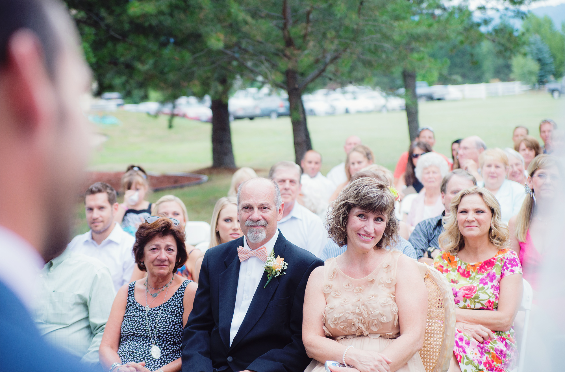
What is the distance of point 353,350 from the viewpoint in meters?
2.73

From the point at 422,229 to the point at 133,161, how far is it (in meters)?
20.5

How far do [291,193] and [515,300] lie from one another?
238cm

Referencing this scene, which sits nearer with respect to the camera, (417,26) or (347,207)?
(347,207)

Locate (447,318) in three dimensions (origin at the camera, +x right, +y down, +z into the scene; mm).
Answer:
(1025, 828, 2826)

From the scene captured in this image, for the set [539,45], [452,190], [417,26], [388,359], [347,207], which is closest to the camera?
[388,359]

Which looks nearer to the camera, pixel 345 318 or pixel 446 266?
pixel 345 318

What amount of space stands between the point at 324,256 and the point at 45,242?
11.9 feet

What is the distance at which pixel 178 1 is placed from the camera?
29.0 feet

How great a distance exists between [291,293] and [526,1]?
11.4 meters

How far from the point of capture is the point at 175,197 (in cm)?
489

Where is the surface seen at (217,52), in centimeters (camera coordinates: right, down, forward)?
(-147, -301, 1027)

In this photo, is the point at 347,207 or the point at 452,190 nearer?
the point at 347,207

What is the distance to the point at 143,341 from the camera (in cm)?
340

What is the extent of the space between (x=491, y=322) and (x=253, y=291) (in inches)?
68.2

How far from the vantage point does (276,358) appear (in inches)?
116

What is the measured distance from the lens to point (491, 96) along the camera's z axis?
3788 centimetres

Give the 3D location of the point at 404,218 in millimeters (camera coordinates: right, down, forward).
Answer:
(1603, 431, 5938)

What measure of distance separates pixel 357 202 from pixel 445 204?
1.88 metres

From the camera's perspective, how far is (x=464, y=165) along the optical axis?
21.3ft

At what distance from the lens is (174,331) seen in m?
3.42

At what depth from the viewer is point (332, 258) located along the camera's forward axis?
3.40m

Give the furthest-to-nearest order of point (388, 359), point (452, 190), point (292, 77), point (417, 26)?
point (292, 77) → point (417, 26) → point (452, 190) → point (388, 359)
